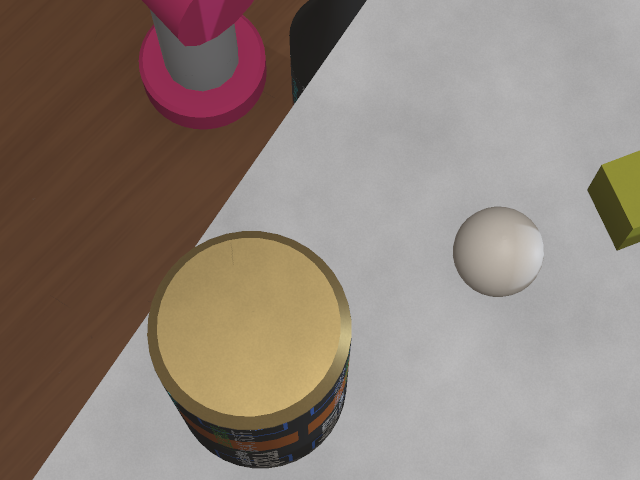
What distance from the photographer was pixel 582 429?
55.2 centimetres

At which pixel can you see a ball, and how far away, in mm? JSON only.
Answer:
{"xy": [498, 251], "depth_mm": 536}

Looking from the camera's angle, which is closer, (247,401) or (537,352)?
(247,401)

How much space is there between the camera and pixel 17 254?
1.110m

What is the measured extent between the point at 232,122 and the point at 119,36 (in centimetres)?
13.9

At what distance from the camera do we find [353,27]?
0.612 meters

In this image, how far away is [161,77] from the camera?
3.688 feet

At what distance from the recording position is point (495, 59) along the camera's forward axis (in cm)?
60.7

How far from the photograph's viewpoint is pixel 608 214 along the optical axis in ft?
1.870

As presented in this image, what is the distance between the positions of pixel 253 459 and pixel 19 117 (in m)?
0.709

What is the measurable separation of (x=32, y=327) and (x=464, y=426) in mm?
621

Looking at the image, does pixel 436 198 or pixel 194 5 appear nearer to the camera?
pixel 436 198

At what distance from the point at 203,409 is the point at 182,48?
0.640 meters

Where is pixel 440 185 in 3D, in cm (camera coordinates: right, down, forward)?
(5.6, -2.5, 58.7)

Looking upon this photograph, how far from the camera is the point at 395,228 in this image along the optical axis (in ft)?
1.904

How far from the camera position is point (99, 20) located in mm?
1180

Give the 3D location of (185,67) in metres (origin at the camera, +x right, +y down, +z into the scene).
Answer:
(-0.115, -0.147, 1.078)
